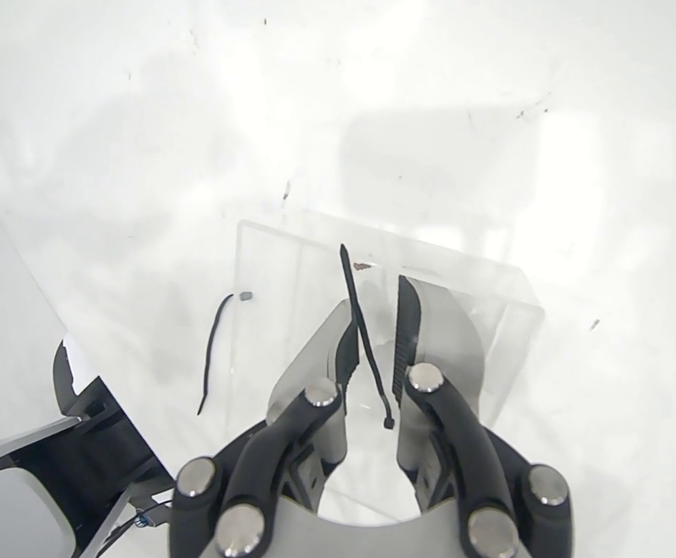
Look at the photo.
In camera coordinates, pixel column 62, row 225 has a depth of 21 centimeters.
The Euclidean distance from pixel column 62, row 225 to pixel column 604, row 234 measures 27 centimeters.
The camera is separated from pixel column 604, row 234 by 11 centimeters.
Depth-wise, pixel column 340, row 14 exceeds pixel column 569, row 530 by 7 centimeters.
The estimated depth of pixel column 394, row 193 from the camera is 13 centimeters.
The z-distance from the camera to pixel column 135, row 79 is 17 centimeters.
From the viewpoint of this photo, pixel column 503, row 204 is 12 centimeters away.
